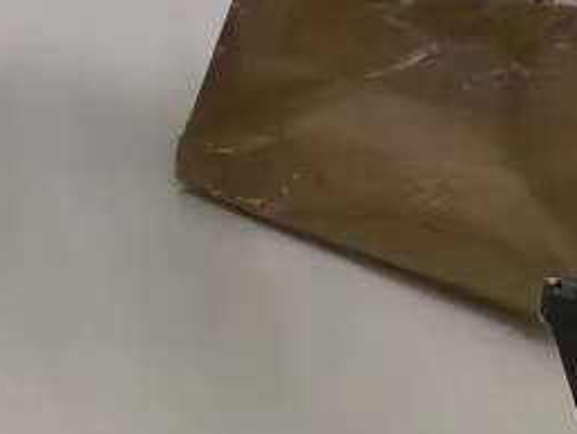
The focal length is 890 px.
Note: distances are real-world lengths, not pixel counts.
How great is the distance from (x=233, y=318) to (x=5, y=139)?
16.4 cm

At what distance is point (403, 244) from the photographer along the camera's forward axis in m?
0.40

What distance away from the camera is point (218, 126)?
0.42 m

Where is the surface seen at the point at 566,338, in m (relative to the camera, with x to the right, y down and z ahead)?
(0.031, 0.014, 0.105)

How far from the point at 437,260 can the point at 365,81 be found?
85mm

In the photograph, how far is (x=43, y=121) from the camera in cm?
45.6

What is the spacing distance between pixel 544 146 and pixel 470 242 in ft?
0.16

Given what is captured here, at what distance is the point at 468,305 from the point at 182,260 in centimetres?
12.8

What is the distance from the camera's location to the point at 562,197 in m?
0.38

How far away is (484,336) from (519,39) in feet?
0.41

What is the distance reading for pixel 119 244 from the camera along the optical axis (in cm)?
38.4

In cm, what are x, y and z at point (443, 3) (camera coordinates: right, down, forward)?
(6.5, -9.1, 39.3)

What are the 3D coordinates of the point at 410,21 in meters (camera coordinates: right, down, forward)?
(0.052, -0.085, 0.398)

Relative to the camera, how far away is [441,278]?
39.9 cm

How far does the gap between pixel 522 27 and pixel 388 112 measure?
0.06 m

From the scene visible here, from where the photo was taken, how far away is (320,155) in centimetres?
40.8

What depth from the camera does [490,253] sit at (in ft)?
1.28

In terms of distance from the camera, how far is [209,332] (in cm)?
35.0
